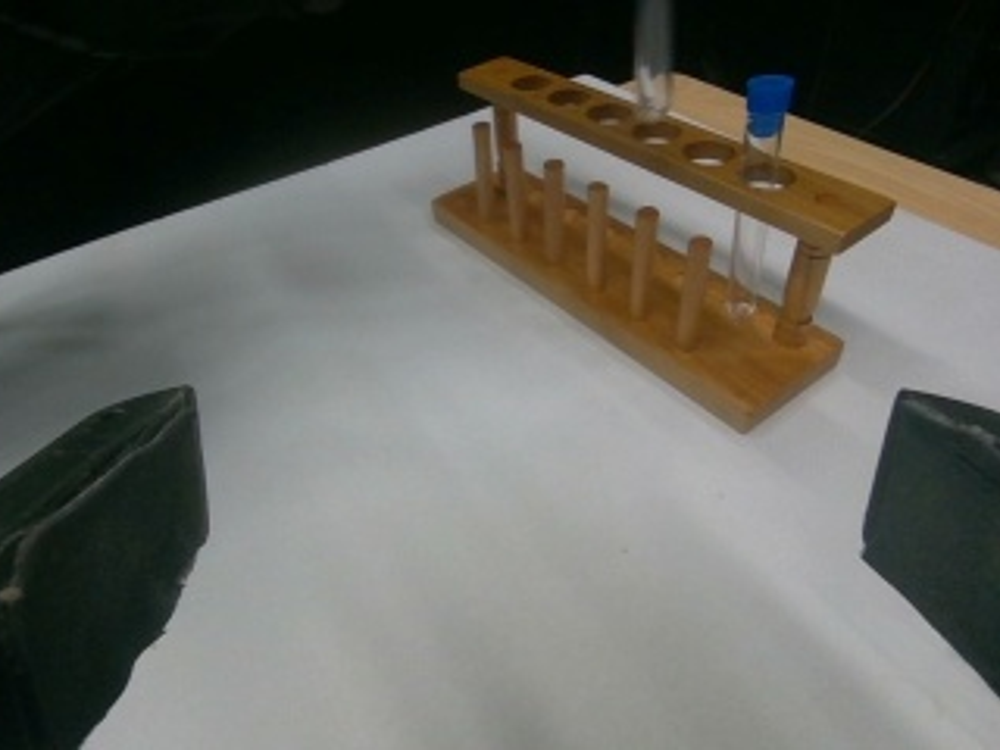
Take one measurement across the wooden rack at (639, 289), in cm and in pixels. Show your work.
True size ~ 10.6 cm
Edges: (605, 336), (684, 122)
Apparent size = sqrt((684 - 605)**2 + (336 - 122)**2) = 228 px
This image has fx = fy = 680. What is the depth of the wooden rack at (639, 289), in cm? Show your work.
Distance = focal length * true size / apparent size = 680 * 10.6 / 228 = 31.6 cm
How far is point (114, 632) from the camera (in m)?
0.07
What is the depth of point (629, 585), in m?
0.25
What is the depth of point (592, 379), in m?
0.32
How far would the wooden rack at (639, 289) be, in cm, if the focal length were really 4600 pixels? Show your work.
Distance = focal length * true size / apparent size = 4600 * 10.6 / 228 = 213.9 cm
